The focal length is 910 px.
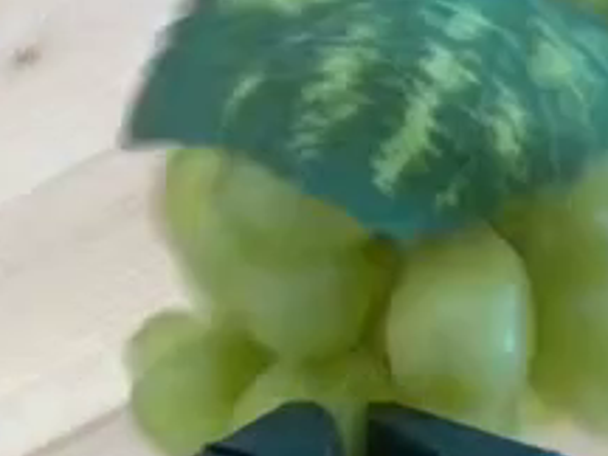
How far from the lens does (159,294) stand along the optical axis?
24.2 cm

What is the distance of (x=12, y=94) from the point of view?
0.25 metres

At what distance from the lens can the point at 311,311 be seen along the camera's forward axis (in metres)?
0.12

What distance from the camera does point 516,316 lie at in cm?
11.6

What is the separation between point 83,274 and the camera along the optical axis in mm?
245

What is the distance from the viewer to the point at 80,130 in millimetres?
244

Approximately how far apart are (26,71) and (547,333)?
0.566ft

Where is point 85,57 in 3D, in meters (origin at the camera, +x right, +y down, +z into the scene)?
(-0.058, -0.045, 0.243)

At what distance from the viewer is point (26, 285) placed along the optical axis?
247 mm

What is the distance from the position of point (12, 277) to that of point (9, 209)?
18mm

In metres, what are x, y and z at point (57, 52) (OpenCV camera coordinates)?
(-0.066, -0.047, 0.244)

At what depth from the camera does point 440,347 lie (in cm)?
11.3

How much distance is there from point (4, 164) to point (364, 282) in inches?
6.16

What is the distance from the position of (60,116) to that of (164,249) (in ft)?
0.15
